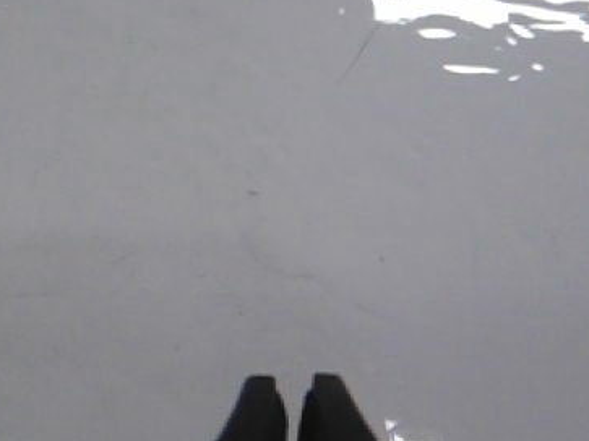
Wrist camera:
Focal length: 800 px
From the viewpoint of this photo, pixel (117, 174) is 16.6cm away.
Pixel (576, 234) appears at a camera distance of 16.2cm.
Pixel (343, 344) sits 16.0cm from the camera.
The camera is separated from pixel (116, 363) by 16.0cm.
The depth at pixel (195, 114) is 16.8cm.
The vector from pixel (348, 175) to pixel (195, 114) has a length of 3.5cm.
Relative to the camera, pixel (348, 175) sits at a depth of 16.5cm.
A string stretched from pixel (116, 363) to pixel (576, 234) would measure 9.6cm.
